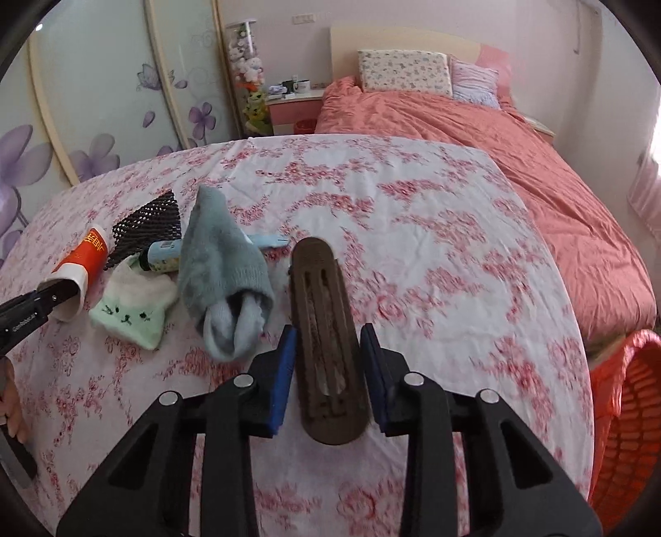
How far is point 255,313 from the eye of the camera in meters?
0.117

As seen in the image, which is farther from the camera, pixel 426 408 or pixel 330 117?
pixel 330 117

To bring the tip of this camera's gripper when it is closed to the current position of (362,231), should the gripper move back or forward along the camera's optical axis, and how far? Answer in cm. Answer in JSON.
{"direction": "forward", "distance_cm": 4.9}

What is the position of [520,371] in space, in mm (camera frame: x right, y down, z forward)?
(108, 57, 106)

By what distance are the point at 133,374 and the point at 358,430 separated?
0.137 meters

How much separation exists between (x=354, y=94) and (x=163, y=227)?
154.6 centimetres

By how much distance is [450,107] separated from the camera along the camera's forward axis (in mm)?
1214

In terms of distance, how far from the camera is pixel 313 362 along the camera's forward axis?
0.105 meters

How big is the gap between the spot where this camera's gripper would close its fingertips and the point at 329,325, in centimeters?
1.8

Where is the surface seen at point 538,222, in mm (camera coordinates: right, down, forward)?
(604, -136, 543)

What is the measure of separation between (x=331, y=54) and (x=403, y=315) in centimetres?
211.3

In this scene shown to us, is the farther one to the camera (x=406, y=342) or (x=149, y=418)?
(x=406, y=342)

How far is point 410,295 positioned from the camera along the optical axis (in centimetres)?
14.4

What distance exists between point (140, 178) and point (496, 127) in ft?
5.288

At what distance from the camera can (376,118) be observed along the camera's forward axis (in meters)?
1.034

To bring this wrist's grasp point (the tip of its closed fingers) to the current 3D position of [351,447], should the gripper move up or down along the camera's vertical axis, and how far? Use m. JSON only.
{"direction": "down", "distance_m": 0.043}

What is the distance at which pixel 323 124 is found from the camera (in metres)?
1.069

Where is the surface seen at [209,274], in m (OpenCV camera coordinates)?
(-0.060, 0.002, 0.117)

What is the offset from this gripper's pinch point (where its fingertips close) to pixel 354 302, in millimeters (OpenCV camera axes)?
(13, -18, 14)

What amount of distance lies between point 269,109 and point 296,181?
5.682 ft

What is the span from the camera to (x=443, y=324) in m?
0.130

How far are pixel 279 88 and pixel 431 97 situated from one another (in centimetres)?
107.5

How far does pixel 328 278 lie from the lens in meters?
0.128

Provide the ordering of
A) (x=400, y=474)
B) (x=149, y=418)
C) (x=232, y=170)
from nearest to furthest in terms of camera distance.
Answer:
(x=149, y=418) < (x=400, y=474) < (x=232, y=170)

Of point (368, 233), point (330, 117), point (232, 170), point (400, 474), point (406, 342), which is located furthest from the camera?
point (330, 117)

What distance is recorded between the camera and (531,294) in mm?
135

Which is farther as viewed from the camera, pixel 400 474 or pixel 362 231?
pixel 362 231
